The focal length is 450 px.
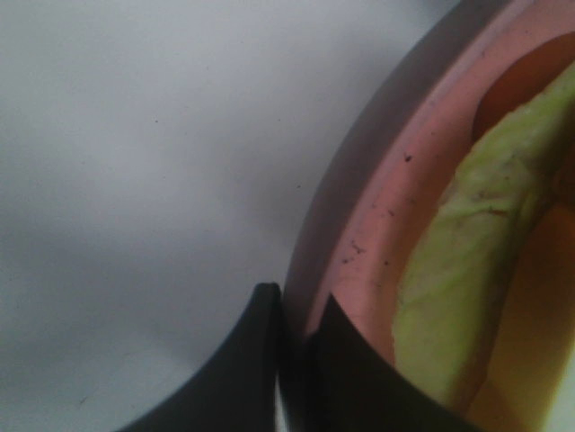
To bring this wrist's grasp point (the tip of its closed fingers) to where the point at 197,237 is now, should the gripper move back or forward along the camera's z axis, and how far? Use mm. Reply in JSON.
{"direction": "forward", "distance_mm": 101}

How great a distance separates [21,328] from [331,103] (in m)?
0.18

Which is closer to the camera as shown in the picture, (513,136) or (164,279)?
(513,136)

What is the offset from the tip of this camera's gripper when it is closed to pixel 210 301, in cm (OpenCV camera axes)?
(-4.1, 2.2, 11.6)

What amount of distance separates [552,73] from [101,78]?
0.16 meters

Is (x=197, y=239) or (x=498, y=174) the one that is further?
(x=197, y=239)

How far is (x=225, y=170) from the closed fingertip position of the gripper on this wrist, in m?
0.11

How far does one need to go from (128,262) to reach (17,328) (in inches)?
2.04

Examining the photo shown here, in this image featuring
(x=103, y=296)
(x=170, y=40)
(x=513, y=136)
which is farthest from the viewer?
(x=103, y=296)

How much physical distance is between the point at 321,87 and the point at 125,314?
14.7 centimetres

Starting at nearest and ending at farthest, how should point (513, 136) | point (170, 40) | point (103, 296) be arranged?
point (513, 136) < point (170, 40) < point (103, 296)

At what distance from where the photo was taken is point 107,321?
0.21m

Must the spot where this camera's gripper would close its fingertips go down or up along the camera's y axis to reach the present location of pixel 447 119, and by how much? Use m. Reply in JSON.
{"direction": "up", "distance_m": 0.049}

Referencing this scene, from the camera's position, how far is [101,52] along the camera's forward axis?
0.18 meters

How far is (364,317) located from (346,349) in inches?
1.36

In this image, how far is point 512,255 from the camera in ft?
0.37

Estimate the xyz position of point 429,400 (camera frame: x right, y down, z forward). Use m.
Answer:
(0.021, 0.030, 0.068)

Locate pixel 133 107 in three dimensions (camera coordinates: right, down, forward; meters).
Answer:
(-0.065, -0.038, 0.189)

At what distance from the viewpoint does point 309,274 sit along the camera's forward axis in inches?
3.54

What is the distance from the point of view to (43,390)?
0.21 m

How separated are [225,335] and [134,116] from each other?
128mm

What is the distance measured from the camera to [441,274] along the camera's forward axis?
4.40 inches

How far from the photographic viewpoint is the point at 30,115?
174mm

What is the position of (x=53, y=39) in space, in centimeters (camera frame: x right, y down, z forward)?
(-8.8, -6.0, 17.0)

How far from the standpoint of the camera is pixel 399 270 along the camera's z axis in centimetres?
11.3

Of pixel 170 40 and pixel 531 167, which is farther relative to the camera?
pixel 170 40

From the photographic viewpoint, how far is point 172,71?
0.19 m
